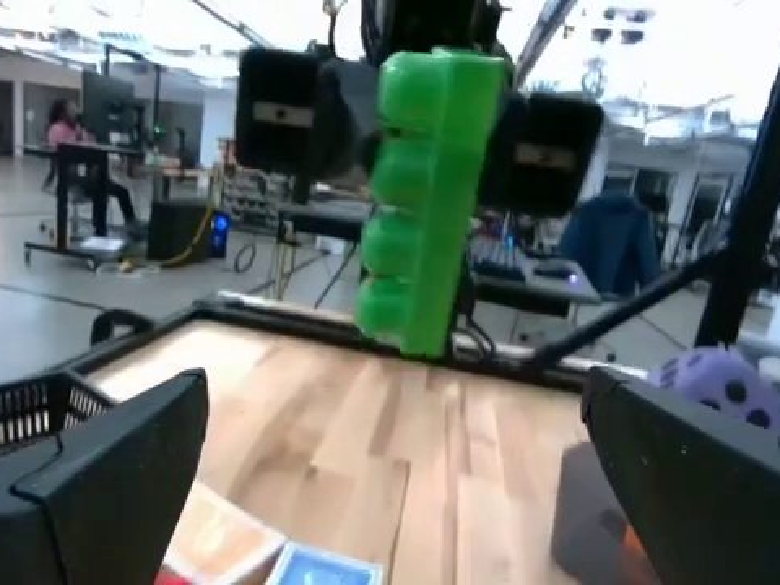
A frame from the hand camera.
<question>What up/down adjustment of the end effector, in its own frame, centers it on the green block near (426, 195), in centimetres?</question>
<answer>2.8 centimetres up</answer>
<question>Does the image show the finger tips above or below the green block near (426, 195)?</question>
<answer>below</answer>
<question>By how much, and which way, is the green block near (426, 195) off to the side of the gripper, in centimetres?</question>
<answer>1.3 centimetres to the right</answer>
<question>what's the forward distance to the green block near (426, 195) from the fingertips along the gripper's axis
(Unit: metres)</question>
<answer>0.074 metres</answer>
